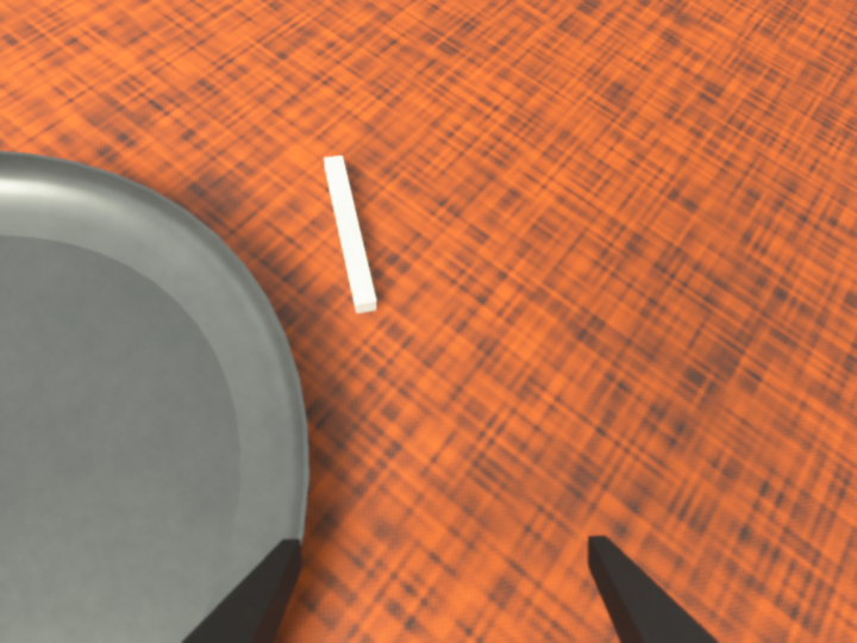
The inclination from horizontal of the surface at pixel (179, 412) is 0°.
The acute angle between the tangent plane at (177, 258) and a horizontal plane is 25°.
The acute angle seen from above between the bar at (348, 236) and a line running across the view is 76°.
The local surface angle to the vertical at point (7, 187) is 55°.
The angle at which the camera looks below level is 65°.
